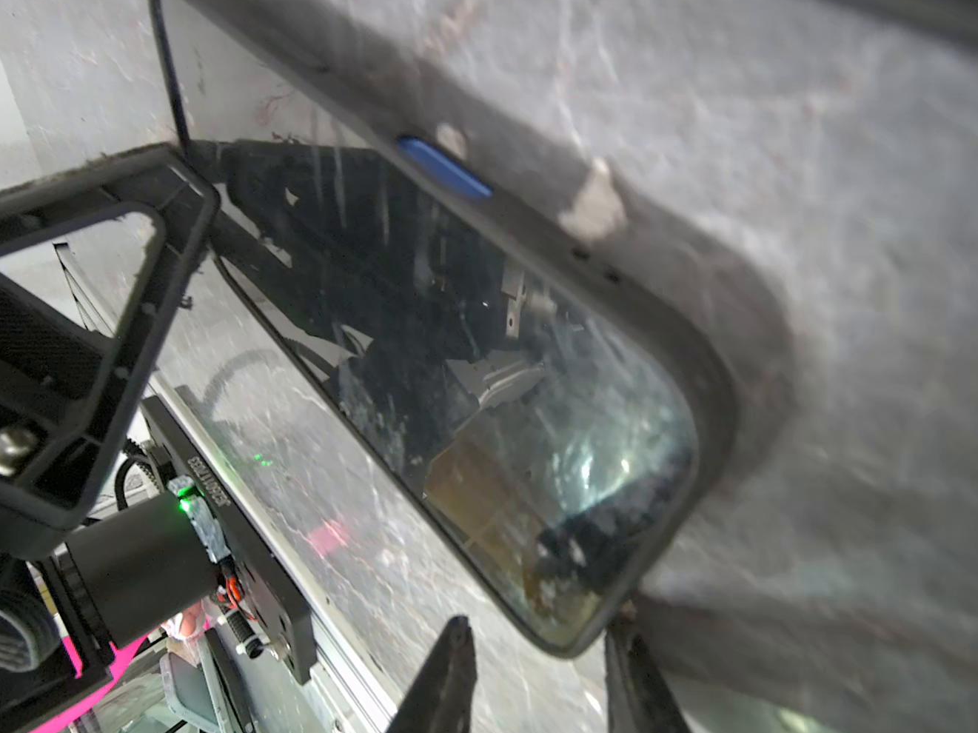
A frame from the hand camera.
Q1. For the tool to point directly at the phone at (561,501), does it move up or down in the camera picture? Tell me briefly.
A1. Needs to go up.

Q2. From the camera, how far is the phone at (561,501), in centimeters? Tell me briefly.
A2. About 7.7 centimetres.

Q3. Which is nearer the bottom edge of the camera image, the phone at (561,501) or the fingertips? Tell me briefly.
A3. The fingertips are nearer the bottom of the camera image than the phone at (561,501).

